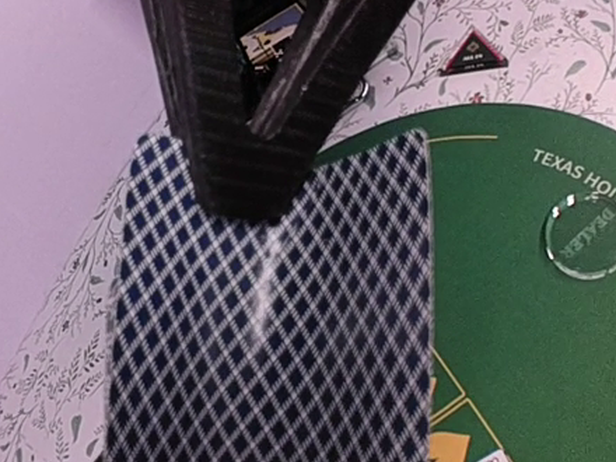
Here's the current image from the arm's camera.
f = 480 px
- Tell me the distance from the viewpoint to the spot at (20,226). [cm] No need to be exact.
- 54 cm
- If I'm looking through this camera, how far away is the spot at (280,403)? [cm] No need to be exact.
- 7 cm
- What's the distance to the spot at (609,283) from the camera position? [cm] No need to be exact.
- 26 cm
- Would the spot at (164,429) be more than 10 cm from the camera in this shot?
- No
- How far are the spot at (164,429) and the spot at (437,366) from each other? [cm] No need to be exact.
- 27 cm
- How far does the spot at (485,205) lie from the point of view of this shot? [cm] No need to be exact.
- 34 cm
